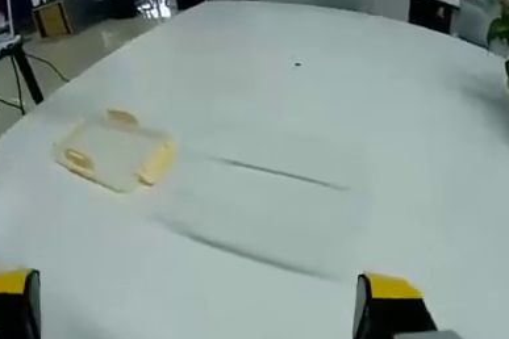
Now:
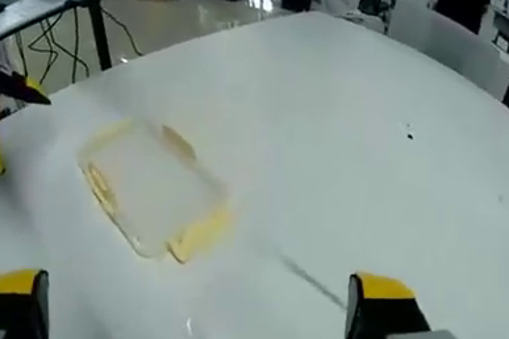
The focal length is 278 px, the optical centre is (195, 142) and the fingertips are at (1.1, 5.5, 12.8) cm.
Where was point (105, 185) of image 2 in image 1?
[83, 157]
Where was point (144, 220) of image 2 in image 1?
[115, 171]
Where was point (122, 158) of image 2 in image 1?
[87, 141]
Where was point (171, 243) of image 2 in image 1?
[140, 173]
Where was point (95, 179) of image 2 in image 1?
[73, 158]
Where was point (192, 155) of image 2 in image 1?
[135, 122]
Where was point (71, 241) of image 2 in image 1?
[66, 207]
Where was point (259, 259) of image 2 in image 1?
[206, 165]
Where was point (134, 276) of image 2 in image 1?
[118, 207]
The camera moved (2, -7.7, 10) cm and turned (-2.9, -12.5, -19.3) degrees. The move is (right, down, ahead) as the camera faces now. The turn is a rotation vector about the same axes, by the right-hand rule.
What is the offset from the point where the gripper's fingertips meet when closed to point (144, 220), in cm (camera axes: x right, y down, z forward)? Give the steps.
Same point in image 1: (115, 171)
Lens distortion: small
Corrected for the turn = (115, 171) rotated by (2.9, 12.5, 19.3) degrees = (174, 139)
Shift in y = 139 - 220 = -81 px
Pixels from centre = 139 - 142 = -3 px
Depth = (focal length × move down - pixels from centre × move ahead) / shift = (278 × (-7.7) - (-3) × 10) / (-81) = (-2140.6 - (-30)) / (-81) = -2110.6 / (-81) = 26.1 cm
Right of the camera ≈ -5.0 cm
Down from the camera ≈ 7.5 cm
Offset = (right, down, depth) - fingertips = (-5.0, 7.5, 26.1) - (1.1, 5.5, 12.8) = (-6.1, 2.0, 13.3) cm
If I closed now, would that point be between the fingertips? no
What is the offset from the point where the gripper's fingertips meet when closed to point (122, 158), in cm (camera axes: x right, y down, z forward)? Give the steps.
Same point in image 1: (87, 141)
Lens distortion: small
Corrected for the turn = (87, 141) rotated by (2.9, 12.5, 19.3) degrees = (159, 104)
Shift in y = 104 - 158 = -54 px
Pixels from centre = 104 - 142 = -38 px
Depth = (focal length × move down - pixels from centre × move ahead) / shift = (278 × (-7.7) - (-38) × 10) / (-54) = (-2140.6 - (-380)) / (-54) = -1760.6 / (-54) = 32.6 cm
Right of the camera = (x - centre x) × depth / focal length = (122 - 195) × 32.6 / 278 = -8.6 cm
Down from the camera = (y - centre y) × depth / focal length = (158 - 142) × 32.6 / 278 = 1.9 cm
Offset = (right, down, depth) - fingertips = (-8.6, 1.9, 32.6) - (1.1, 5.5, 12.8) = (-9.7, -3.6, 19.8) cm
If I closed now, would that point be between the fingertips? no
